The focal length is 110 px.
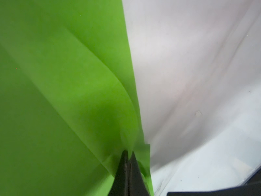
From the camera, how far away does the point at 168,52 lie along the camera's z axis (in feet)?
0.29

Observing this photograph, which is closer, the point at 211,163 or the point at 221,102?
the point at 221,102

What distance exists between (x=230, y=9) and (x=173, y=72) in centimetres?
8.0

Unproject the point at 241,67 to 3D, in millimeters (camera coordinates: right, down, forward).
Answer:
(128, -33, 128)

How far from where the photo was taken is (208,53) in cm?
10.4

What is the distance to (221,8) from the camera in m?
0.10

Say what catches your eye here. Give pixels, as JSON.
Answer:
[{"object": "green paper", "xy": [49, 93]}]

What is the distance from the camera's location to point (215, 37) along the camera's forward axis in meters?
0.10

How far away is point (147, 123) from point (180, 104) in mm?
38

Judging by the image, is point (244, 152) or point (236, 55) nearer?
point (236, 55)

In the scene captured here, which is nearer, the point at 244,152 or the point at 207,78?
the point at 207,78

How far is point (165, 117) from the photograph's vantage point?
0.344 ft

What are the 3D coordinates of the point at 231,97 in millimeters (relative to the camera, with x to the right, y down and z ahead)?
(122, 0, 135)

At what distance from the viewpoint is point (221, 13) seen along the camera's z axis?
0.327 ft

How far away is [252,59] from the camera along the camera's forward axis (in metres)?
0.13

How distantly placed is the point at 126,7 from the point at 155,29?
0.080 feet

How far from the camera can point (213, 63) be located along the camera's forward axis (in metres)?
0.11

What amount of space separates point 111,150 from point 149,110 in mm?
45
